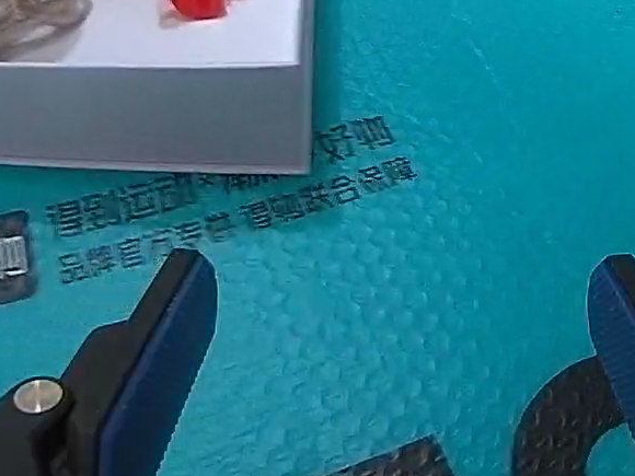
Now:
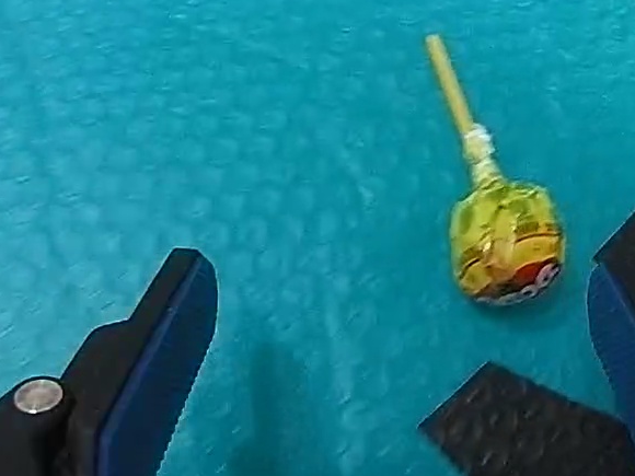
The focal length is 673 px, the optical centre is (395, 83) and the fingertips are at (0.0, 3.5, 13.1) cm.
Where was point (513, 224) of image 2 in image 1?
out of view
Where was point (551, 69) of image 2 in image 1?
out of view
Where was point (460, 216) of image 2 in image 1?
out of view
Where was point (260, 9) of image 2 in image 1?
[615, 63]
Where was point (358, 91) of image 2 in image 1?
out of view
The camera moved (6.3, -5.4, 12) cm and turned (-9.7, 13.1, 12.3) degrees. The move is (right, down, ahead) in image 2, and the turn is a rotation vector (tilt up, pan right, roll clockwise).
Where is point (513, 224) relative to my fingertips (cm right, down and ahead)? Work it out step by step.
Match in image 1: out of view, so can't triangulate
Depth ≈ 13.8 cm
Right of the camera = (x - centre x) · depth / focal length = (513 - 395) · 13.8 / 673 = 2.4 cm
Down from the camera = (y - centre y) · depth / focal length = (224 - 83) · 13.8 / 673 = 2.9 cm
From the fingertips = (right, down, depth) - fingertips = (2.4, 2.9, 13.8) - (0.0, 3.5, 13.1) = (2.4, -0.6, 0.7) cm
Would closing now pinch that exact spot? maybe
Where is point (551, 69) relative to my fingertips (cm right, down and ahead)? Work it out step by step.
Match in image 1: out of view, so can't triangulate
Depth ≈ 18.6 cm
Right of the camera = (x - centre x) · depth / focal length = (551 - 395) · 18.6 / 673 = 4.3 cm
Down from the camera = (y - centre y) · depth / focal length = (69 - 83) · 18.6 / 673 = -0.4 cm
From the fingertips = (right, down, depth) - fingertips = (4.3, -0.4, 18.6) - (0.0, 3.5, 13.1) = (4.3, -3.9, 5.5) cm
Would closing now pinch that exact spot? no
